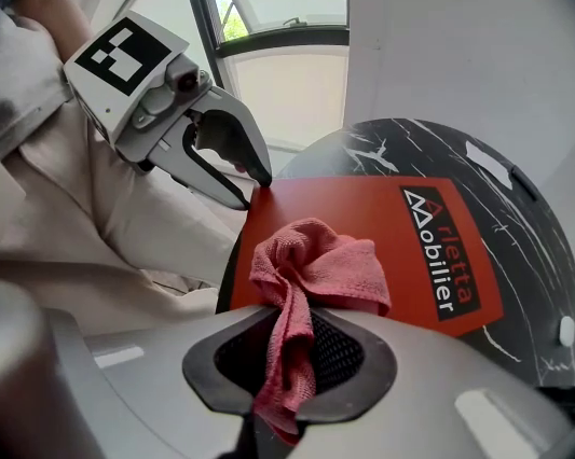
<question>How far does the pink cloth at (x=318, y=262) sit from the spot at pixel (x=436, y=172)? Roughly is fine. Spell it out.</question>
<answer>Twenty-seven centimetres</answer>
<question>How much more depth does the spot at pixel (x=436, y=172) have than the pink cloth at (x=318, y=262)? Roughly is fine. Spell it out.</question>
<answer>Nine centimetres</answer>
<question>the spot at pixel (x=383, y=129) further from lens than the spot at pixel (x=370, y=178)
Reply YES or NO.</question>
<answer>YES</answer>
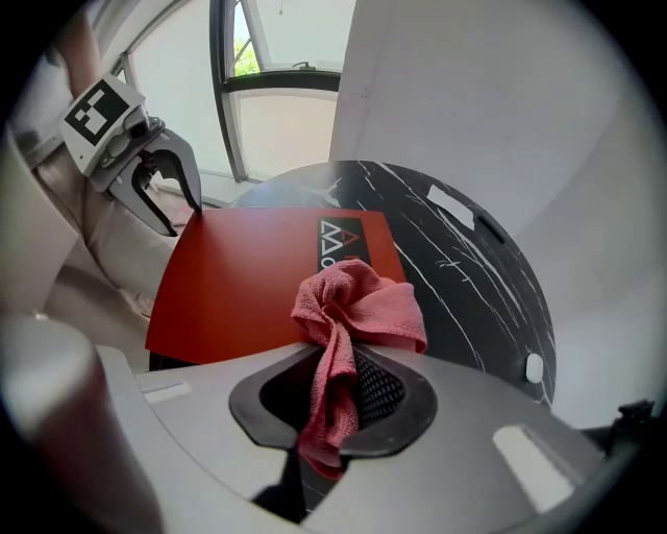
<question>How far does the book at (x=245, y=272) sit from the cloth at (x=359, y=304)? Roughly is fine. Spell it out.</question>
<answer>Ten centimetres</answer>
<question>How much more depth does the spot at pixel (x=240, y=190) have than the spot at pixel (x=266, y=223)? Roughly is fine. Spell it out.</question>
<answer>Ninety-nine centimetres</answer>
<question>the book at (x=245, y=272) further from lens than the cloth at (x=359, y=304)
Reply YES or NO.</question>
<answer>YES</answer>
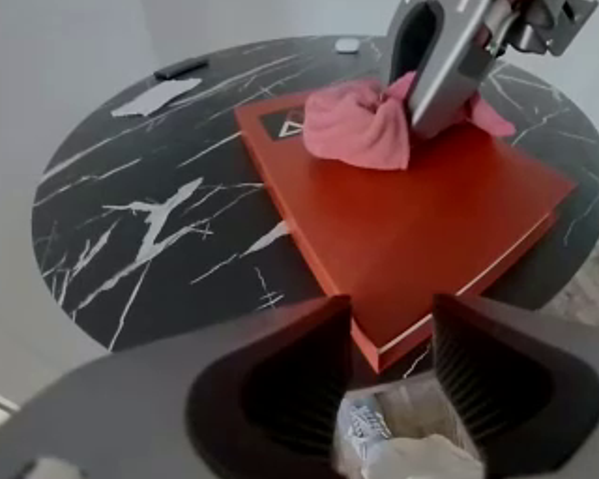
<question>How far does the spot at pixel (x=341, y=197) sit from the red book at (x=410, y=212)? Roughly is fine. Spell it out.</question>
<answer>Four centimetres</answer>
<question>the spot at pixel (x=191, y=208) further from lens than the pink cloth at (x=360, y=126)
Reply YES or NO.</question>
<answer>YES</answer>
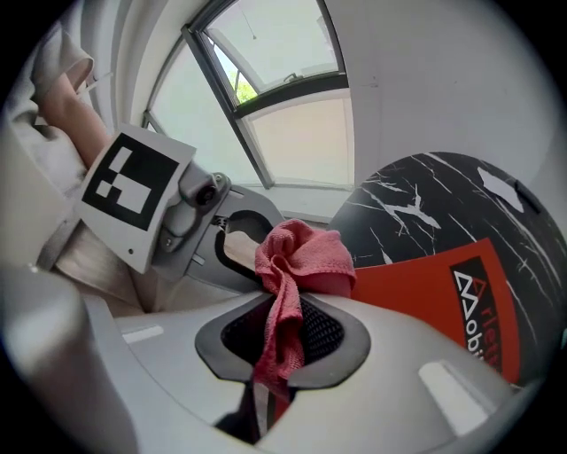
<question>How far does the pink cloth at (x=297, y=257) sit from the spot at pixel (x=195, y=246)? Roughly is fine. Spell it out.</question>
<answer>Nine centimetres</answer>
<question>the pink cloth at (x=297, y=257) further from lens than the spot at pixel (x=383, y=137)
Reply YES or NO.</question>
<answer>NO</answer>
